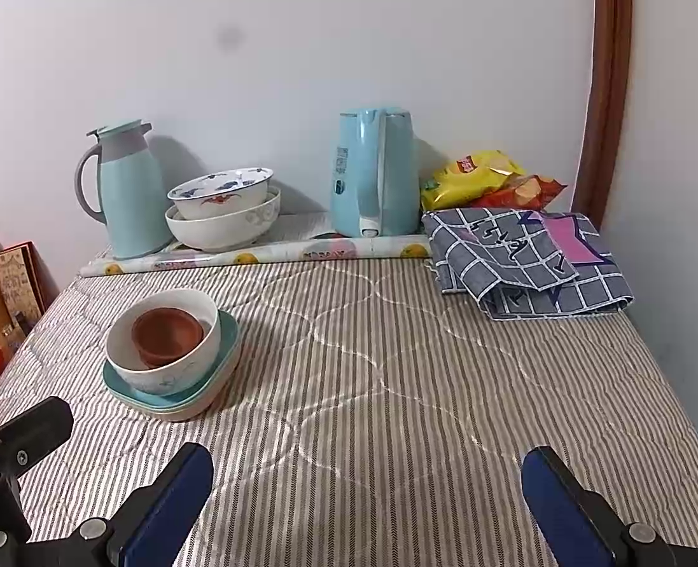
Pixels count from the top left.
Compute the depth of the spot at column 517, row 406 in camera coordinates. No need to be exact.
Estimated at 34 cm.
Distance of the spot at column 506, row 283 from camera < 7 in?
no
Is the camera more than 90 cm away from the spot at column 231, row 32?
no
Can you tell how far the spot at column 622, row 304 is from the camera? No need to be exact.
The camera is 43 cm from the spot at column 622, row 304.
